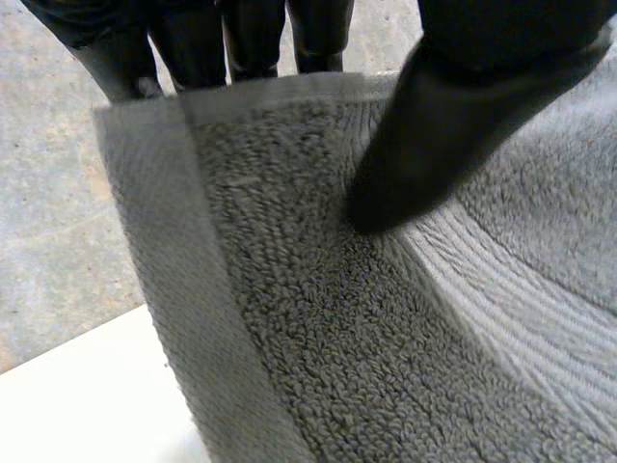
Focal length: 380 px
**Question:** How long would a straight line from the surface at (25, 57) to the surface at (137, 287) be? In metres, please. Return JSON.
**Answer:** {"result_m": 0.278}

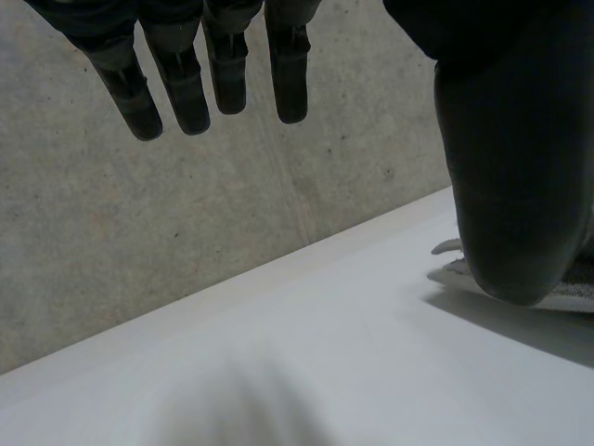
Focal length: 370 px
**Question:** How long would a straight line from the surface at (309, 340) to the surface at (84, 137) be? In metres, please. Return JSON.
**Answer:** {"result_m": 0.444}

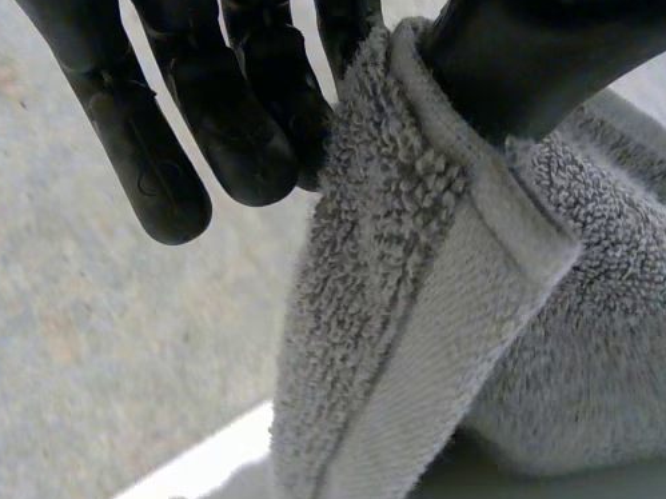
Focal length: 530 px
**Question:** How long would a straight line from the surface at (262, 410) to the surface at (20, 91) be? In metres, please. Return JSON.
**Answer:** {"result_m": 0.394}

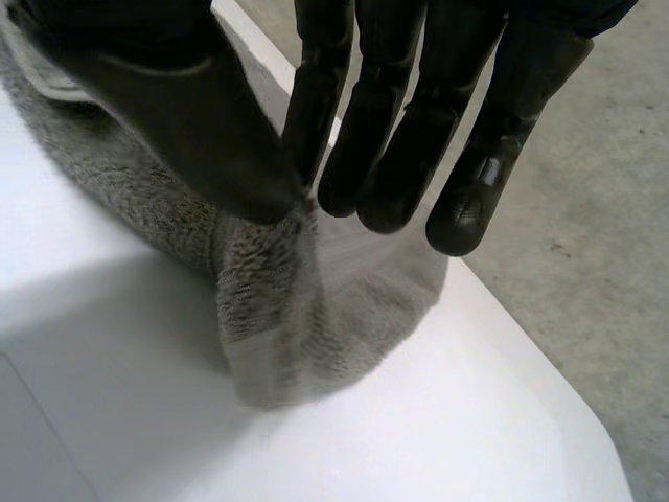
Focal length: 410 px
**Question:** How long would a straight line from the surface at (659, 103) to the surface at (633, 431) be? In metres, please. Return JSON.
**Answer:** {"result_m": 0.420}

